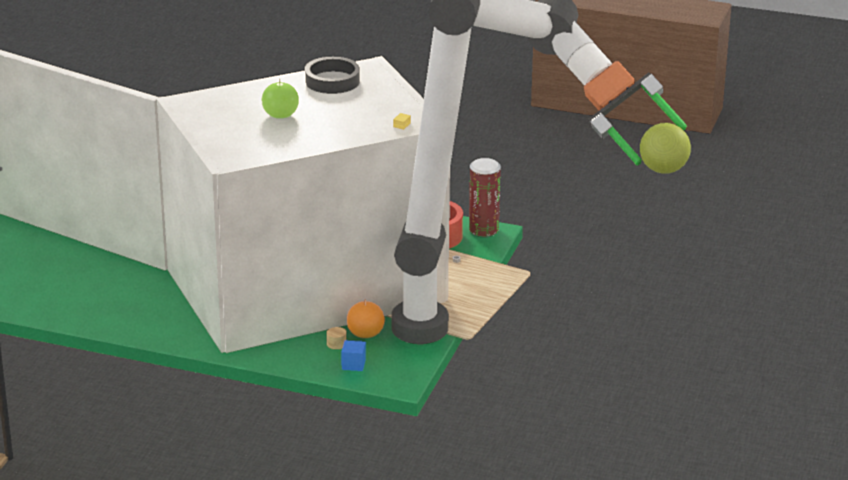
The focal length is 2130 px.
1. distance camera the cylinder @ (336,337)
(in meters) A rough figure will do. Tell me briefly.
Roughly 3.4 m.
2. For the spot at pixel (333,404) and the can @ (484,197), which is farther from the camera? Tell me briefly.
Looks like the spot at pixel (333,404).
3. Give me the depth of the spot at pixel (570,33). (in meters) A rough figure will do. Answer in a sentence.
It's roughly 3.3 m from the lens.
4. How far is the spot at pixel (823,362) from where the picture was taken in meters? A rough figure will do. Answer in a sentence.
That's 5.1 m.
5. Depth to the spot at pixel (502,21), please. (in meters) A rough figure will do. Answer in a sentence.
The camera is 3.2 m from the spot at pixel (502,21).
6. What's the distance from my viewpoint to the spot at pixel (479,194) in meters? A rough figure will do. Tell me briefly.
Depth: 3.7 m.
